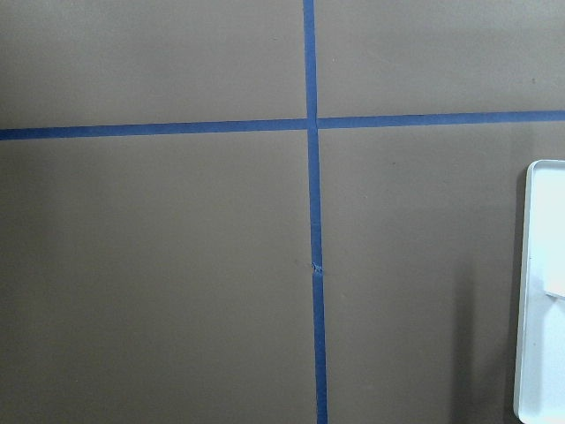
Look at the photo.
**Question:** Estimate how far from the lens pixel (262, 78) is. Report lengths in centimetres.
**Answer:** 37 centimetres.

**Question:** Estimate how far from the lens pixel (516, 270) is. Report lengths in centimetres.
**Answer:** 38 centimetres.

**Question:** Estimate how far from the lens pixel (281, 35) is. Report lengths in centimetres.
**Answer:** 37 centimetres.

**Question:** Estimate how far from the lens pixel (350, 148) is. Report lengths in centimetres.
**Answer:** 38 centimetres.

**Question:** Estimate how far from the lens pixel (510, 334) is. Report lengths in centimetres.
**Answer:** 38 centimetres.

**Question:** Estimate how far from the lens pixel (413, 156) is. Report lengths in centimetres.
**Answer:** 38 centimetres.

